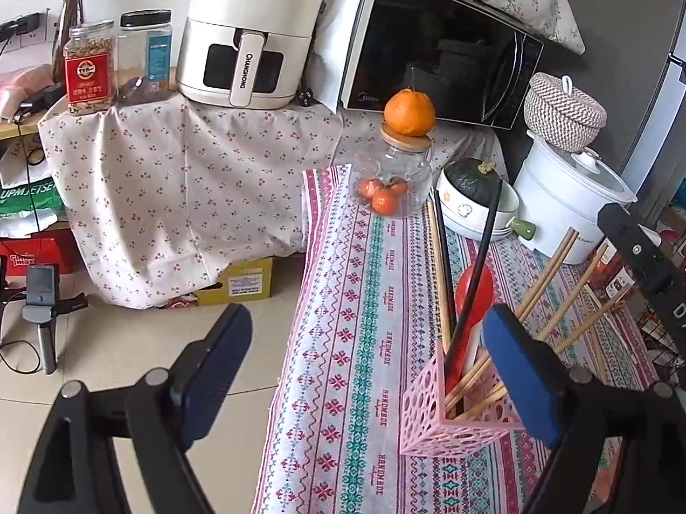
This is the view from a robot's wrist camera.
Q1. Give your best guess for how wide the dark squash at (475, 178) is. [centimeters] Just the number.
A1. 9.2

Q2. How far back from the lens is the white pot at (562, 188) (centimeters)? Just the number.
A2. 48.6

